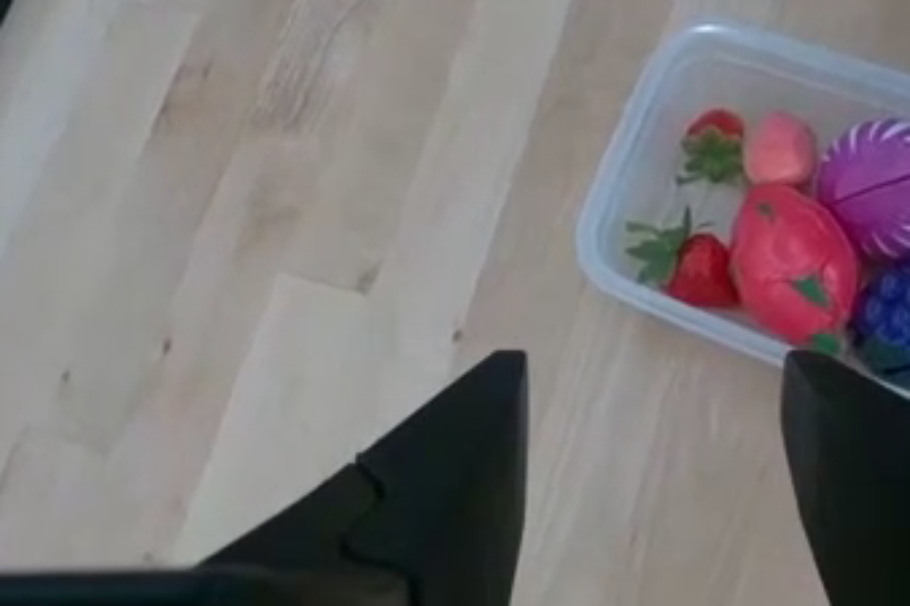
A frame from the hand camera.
<question>If something were placed exactly halfway between the striped purple-pink ball and the strawberry at column 712, row 144, would it appear to the left of the striped purple-pink ball? Format: JSON</question>
<answer>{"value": "yes"}</answer>
<question>Which way do you tap the striped purple-pink ball, right or left in this view, to open the gap between it and the strawberry at column 712, row 144? Format: JSON</question>
<answer>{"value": "right"}</answer>
